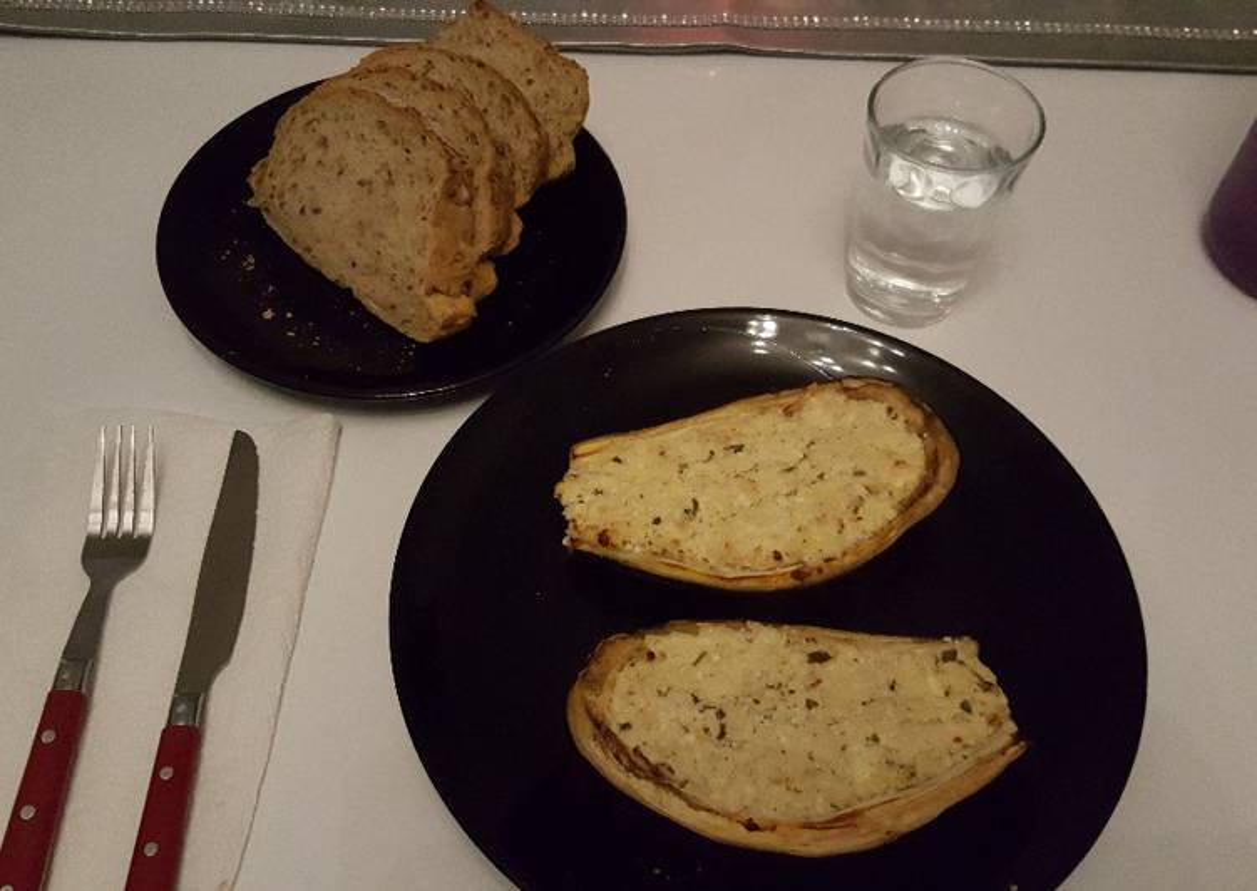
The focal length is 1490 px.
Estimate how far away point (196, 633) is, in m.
0.525
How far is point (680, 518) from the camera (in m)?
0.532
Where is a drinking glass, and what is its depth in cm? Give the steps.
Pixel: (934, 185)
Opposite edges: (884, 319), (978, 64)
Size in the image = √((978 - 884)² + (319 - 64)²) = 272 px
True size ≈ 11.4 cm
Distance = focal length · true size / size in the image = 1490 · 11.4 / 272 = 62.4 cm
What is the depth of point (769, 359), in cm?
58.5
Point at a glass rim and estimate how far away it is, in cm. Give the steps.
Pixel: (966, 66)
Opposite edges: (879, 77), (1046, 126)
Size in the image = √((1046 - 879)² + (126 - 77)²) = 174 px
True size ≈ 7.0 cm
Distance = focal length · true size / size in the image = 1490 · 7.0 / 174 = 59.9 cm
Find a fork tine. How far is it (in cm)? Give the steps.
Pixel: (148, 491)
Opposite edges: (144, 536), (151, 424)
Size in the image = √((151 - 144)² + (536 - 424)²) = 112 px
True size ≈ 4.2 cm
Distance = focal length · true size / size in the image = 1490 · 4.2 / 112 = 55.9 cm
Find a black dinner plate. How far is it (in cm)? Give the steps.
Pixel: (328, 319)
Opposite edges: (161, 275), (606, 285)
Size in the image = √((606 - 161)² + (285 - 275)²) = 445 px
True size ≈ 18.4 cm
Distance = focal length · true size / size in the image = 1490 · 18.4 / 445 = 61.6 cm
